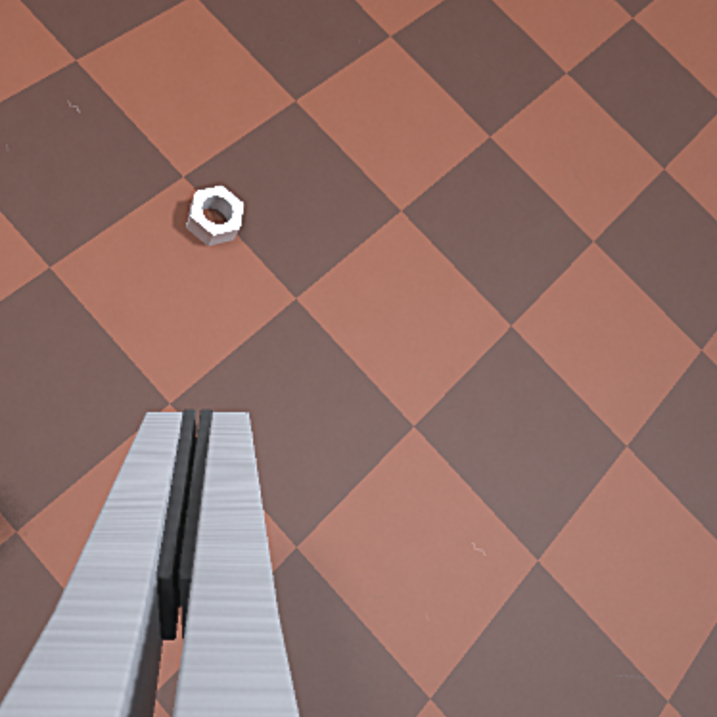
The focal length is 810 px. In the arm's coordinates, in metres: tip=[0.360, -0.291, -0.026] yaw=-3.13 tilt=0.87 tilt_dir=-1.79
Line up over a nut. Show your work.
Nut: at (221, 204)
Spot straight below the gripper: (145, 499)
Gap right in the picture: about 0.015 m
Gap up in the picture: about 0.077 m
Picture right, in the arm's axes = (cos(yaw), sin(yaw)) = (cos(-3.13), sin(-3.13)) = (-1.000, -0.012)
Picture up, in the arm's axes = (-sin(yaw), cos(yaw)) = (0.012, -1.000)
Move = gap right * picture right + gap up * picture up = 0.015 * (-1.000, -0.012) + 0.077 * (0.012, -1.000) = (-0.014, -0.077) m
Target = tip + move = (0.360, -0.291) + (-0.014, -0.077) = (0.346, -0.368) m
Distance to move = sqrt((-0.014)^2 + (-0.077)^2) = 0.078 m
Lined up before moving (within 0.02 m)? 0.078 >= 0.02, so no
